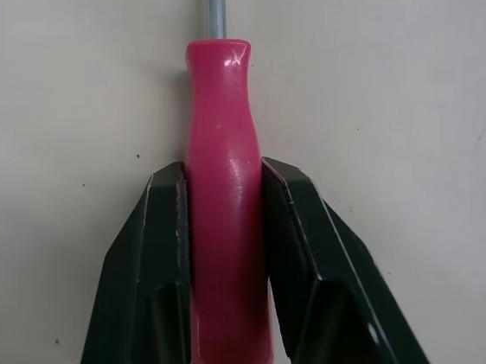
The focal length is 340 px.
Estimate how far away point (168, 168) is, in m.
0.090
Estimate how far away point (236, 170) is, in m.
0.083
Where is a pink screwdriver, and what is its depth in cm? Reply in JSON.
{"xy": [231, 327], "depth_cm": 7.6}
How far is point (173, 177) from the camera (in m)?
0.081
